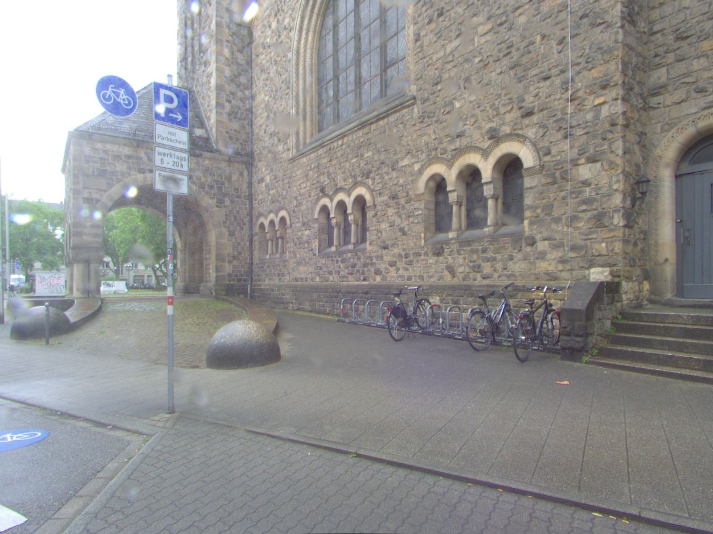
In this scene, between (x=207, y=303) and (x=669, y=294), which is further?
(x=207, y=303)

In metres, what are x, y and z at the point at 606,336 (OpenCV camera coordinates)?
(3.93, 1.05, 6.91)

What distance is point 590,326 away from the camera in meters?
6.66

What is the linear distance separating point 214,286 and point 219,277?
51 centimetres

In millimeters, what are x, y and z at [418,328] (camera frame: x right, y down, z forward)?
(1458, 1388, 10331)

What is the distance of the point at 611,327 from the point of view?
7.12 metres

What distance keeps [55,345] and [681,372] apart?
11.7 metres

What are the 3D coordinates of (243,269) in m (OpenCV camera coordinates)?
(-5.26, 0.12, 20.19)

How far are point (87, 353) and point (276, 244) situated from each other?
10924mm

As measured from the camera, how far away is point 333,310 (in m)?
14.5

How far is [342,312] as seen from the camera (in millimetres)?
12797

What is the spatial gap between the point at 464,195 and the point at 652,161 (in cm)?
377

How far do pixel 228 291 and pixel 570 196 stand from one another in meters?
15.2

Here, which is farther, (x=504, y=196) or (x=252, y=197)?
(x=252, y=197)

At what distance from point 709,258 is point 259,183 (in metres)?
16.5

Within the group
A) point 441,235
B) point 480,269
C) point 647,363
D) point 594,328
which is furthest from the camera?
point 441,235

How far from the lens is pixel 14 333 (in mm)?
10679

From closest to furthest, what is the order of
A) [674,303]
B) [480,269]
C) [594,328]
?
[594,328]
[674,303]
[480,269]

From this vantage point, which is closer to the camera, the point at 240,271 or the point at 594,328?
the point at 594,328

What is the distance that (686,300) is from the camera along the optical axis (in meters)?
7.74

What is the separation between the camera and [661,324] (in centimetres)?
675

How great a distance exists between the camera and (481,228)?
10338 mm

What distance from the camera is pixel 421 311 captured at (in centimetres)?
1029
